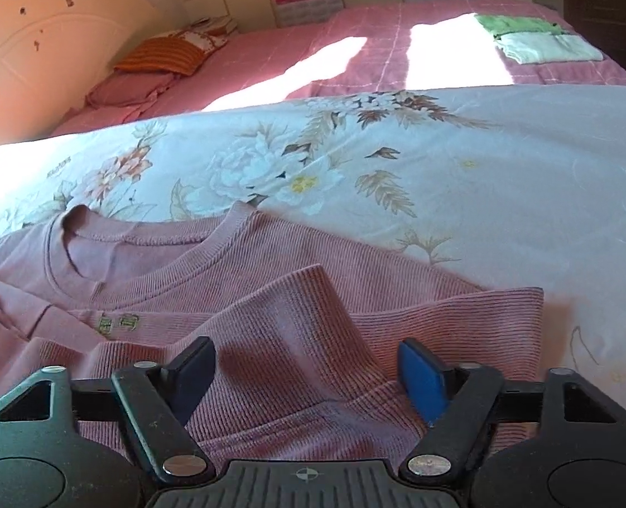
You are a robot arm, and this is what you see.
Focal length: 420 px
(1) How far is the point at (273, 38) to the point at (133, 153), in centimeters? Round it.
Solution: 155 cm.
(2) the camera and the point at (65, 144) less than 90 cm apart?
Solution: Yes.
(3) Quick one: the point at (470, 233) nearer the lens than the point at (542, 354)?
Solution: No.
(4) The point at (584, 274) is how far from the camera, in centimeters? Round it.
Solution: 18 cm.
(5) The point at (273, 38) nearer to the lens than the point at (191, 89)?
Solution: No.
